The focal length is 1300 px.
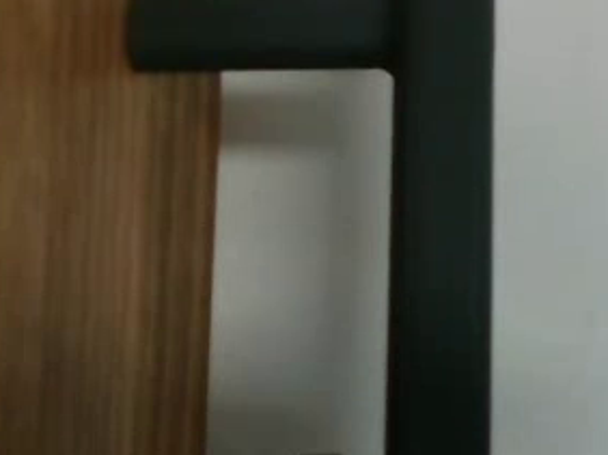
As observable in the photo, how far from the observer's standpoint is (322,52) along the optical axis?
0.198 meters

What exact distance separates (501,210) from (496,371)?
0.102 ft

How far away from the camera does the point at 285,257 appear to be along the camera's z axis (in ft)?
0.819

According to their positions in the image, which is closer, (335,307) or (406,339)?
(406,339)

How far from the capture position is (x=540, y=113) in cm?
24.8

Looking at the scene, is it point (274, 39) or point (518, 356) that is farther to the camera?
point (518, 356)

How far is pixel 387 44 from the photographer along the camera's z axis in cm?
19.6

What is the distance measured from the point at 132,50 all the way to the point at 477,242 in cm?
6.0

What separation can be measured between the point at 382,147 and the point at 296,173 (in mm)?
17

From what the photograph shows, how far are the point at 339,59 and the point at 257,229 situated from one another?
0.061 metres

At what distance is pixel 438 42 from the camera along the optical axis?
18.6 cm

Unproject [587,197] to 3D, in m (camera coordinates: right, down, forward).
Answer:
(0.053, -0.006, 0.242)

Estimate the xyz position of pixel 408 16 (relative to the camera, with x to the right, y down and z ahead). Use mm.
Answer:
(15, -30, 188)

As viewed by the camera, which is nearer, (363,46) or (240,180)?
(363,46)

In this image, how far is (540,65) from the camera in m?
0.250

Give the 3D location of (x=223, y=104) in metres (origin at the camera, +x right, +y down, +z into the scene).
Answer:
(-0.016, -0.024, 0.259)

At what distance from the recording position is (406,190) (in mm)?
182

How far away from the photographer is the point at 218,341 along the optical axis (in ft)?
0.812

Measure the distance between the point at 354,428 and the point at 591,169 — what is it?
66 mm

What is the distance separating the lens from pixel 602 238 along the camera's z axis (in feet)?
0.787

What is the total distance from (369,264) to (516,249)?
28mm
